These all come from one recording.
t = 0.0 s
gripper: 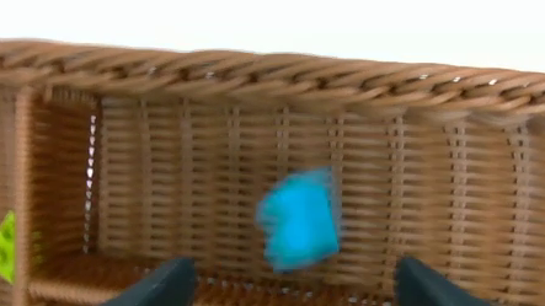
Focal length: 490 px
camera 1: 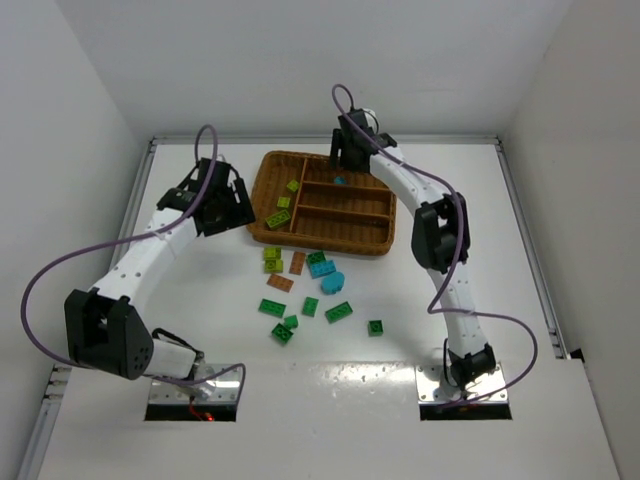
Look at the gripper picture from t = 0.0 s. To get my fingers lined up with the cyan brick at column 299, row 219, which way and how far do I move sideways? Maybe 0.2 centimeters to the right.
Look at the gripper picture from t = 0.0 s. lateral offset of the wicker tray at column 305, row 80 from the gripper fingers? Close to 0.5 centimeters to the right.
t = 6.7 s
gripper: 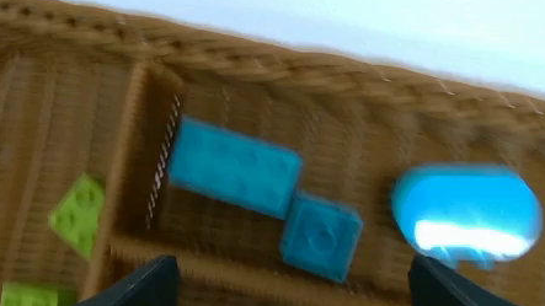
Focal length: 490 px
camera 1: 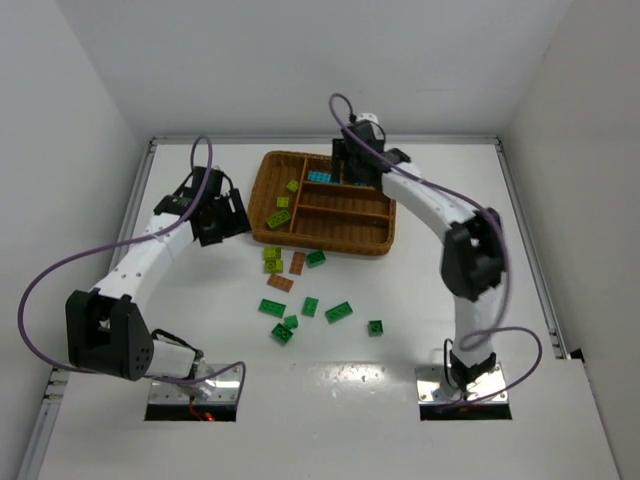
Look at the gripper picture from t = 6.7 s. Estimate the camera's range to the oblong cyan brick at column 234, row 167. Maybe 24.4 centimeters.
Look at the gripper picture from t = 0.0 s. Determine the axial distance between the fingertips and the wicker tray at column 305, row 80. Close to 7.2 centimeters.
